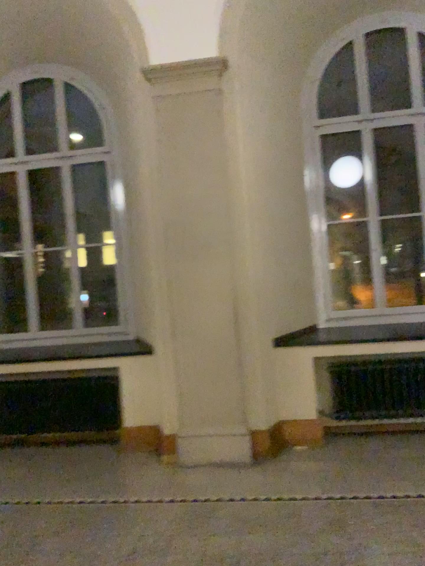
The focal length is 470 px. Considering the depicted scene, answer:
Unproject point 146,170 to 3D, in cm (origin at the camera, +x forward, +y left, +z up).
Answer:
(403, 56, 91)

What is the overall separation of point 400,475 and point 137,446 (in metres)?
2.20

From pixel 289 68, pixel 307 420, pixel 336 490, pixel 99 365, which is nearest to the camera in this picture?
pixel 336 490

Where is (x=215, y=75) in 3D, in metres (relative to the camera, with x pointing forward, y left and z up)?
(3.95, -0.03, 1.68)

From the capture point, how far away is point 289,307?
4641 mm

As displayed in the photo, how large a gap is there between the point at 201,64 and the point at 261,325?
2.23 m

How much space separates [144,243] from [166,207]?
1.24ft

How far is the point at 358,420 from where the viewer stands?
425cm

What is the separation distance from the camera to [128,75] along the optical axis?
4242 millimetres

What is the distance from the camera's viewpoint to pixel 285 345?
427cm

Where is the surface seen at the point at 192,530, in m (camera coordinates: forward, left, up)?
(2.82, 0.11, -1.51)

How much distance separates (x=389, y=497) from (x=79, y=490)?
2.16m

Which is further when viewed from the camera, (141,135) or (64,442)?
(64,442)

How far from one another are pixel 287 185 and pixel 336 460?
2654 mm

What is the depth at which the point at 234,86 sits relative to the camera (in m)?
4.05

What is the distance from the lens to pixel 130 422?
444 cm

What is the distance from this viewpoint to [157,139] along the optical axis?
13.0 ft

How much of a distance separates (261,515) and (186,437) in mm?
1092

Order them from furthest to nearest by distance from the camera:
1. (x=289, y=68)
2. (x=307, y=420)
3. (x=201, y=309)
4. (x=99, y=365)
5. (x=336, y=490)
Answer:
(x=289, y=68), (x=99, y=365), (x=307, y=420), (x=201, y=309), (x=336, y=490)

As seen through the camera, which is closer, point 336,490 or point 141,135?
point 336,490

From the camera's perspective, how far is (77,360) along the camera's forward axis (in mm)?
4477

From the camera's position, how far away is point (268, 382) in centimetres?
407

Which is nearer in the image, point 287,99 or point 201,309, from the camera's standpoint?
point 201,309
